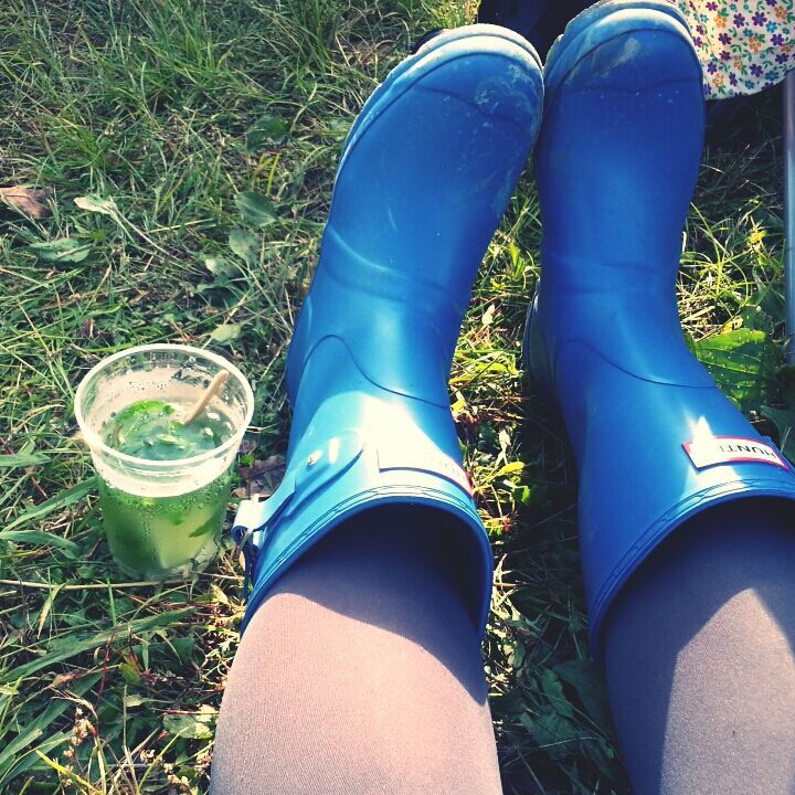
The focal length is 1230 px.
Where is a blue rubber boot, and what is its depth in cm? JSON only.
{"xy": [398, 306], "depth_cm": 65.5}
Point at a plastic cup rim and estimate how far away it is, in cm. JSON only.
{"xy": [159, 463], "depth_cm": 56.8}
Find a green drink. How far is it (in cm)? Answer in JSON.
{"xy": [163, 453], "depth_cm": 60.1}
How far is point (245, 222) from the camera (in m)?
0.801
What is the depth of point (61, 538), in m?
0.634
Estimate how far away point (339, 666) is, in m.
0.504
